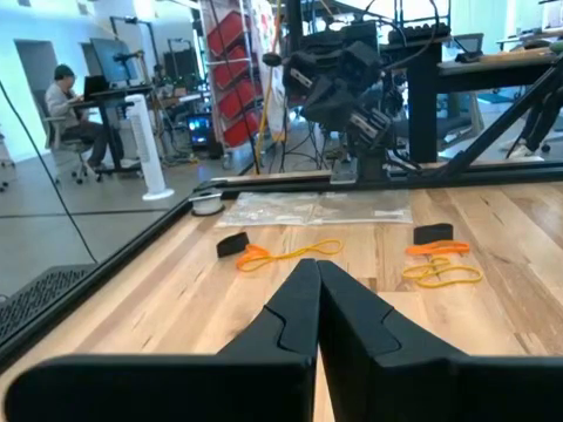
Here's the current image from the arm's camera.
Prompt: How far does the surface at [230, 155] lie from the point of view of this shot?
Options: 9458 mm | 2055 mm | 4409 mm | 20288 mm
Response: 4409 mm

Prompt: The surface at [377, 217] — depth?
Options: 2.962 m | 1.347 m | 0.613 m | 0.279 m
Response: 0.613 m

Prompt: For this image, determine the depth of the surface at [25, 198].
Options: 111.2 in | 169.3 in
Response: 169.3 in

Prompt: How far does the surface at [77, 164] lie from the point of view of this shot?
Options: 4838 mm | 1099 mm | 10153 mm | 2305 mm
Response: 4838 mm

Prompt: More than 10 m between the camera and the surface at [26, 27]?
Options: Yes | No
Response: No

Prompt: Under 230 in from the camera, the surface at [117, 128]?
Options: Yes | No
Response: Yes

